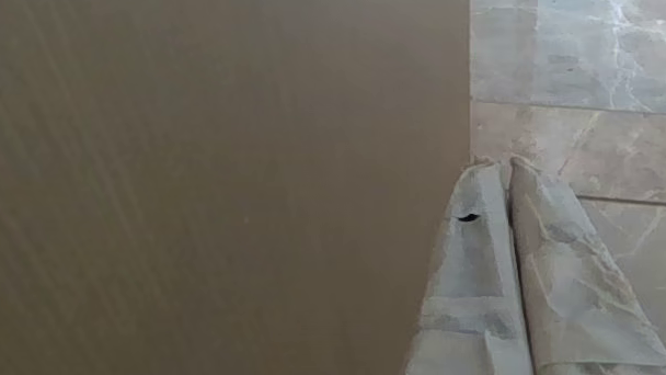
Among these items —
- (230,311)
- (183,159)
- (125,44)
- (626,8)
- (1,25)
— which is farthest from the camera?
(626,8)

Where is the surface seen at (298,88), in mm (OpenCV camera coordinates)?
(-15, -45, 338)

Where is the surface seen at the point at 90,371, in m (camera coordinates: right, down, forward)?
(-0.063, 0.049, 0.199)

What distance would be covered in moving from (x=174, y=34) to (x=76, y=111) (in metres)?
0.053

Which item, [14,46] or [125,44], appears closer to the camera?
[14,46]

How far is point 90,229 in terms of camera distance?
0.196 metres

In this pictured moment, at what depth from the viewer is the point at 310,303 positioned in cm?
37.7

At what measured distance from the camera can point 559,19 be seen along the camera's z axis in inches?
60.09

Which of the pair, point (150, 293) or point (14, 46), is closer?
point (14, 46)

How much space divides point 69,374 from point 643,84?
4.339ft

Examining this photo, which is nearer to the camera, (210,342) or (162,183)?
(162,183)

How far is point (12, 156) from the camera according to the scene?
16.8 cm

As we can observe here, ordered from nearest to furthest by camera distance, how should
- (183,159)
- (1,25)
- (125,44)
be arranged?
1. (1,25)
2. (125,44)
3. (183,159)

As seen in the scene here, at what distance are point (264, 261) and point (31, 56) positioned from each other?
158 mm

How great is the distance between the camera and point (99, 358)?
20.2 centimetres

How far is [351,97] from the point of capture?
0.427m

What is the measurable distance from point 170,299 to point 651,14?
1.527 metres

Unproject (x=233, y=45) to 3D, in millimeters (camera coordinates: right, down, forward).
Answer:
(-35, -51, 271)

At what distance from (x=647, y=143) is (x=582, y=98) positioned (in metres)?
0.168

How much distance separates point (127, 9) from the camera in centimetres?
20.6

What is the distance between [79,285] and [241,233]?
3.88 inches

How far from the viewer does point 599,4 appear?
1.559 metres

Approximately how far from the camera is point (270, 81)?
12.01 inches
